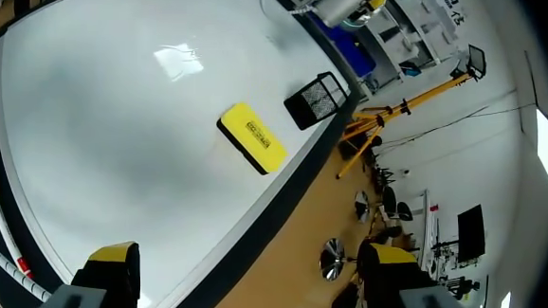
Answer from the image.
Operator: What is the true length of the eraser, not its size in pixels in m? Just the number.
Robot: 0.113
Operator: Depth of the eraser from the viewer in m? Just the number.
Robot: 0.281
